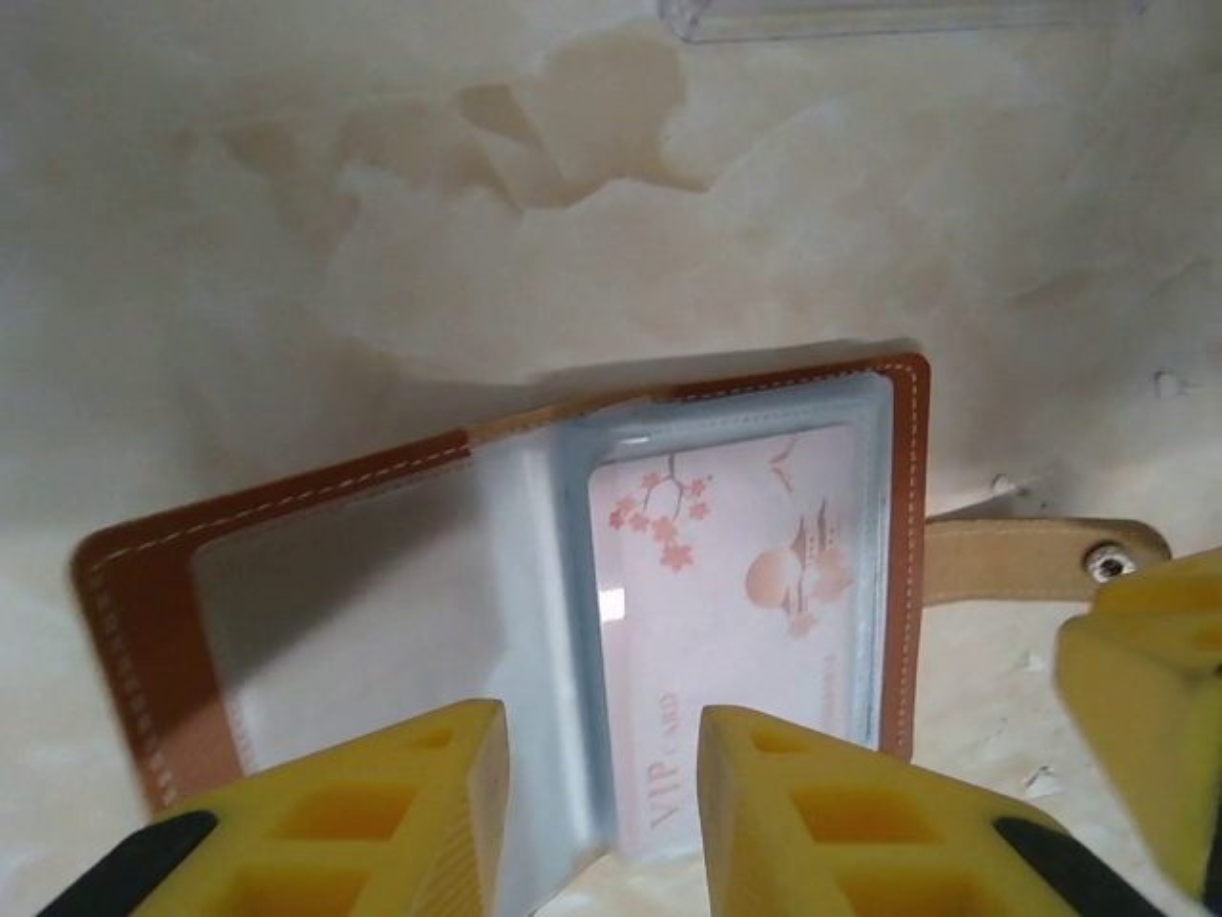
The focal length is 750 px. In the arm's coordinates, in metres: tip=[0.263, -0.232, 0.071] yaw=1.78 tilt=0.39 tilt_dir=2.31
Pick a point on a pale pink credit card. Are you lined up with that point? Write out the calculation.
Pale pink credit card: at (737, 593)
Spot straight below the gripper: (522, 597)
Error right in the image ≈ 0.042 m
Error up in the image ≈ -0.005 m
Image right, in the arm's axes = (cos(yaw), sin(yaw)) = (cos(1.78), sin(1.78)) = (-0.208, 0.978)
Image up, in the arm's axes = (-sin(yaw), cos(yaw)) = (-0.978, -0.208)
Move = error right * image right + error up * image up = 0.042 * (-0.208, 0.978) + (-0.005) * (-0.978, -0.208) = (-0.004, 0.042) m
Target = tip + move = (0.263, -0.232) + (-0.004, 0.042) = (0.259, -0.190) m
Distance to move = sqrt((-0.004)^2 + 0.042^2) = 0.042 m
Lined up (within 0.02 m)? 0.042 >= 0.02, so no
